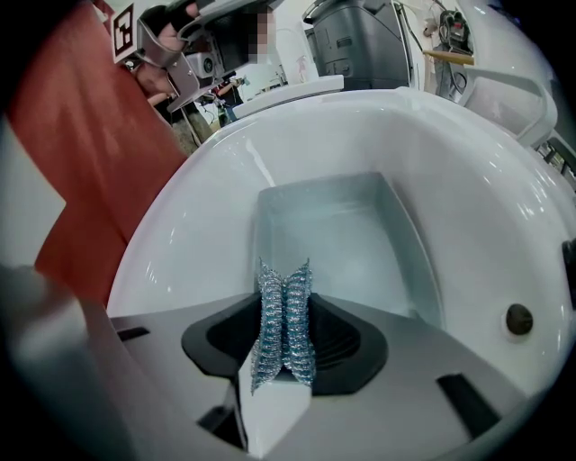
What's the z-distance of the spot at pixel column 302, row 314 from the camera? 7.8 centimeters or so.
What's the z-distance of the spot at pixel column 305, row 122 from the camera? 18.0 centimeters or so.
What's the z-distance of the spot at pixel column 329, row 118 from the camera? 16.9 centimeters or so.
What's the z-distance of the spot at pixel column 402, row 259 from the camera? 11.4 centimeters or so.
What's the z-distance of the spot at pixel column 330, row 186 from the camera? 15.7 centimeters or so.
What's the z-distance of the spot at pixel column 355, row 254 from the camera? 13.7 centimeters or so.
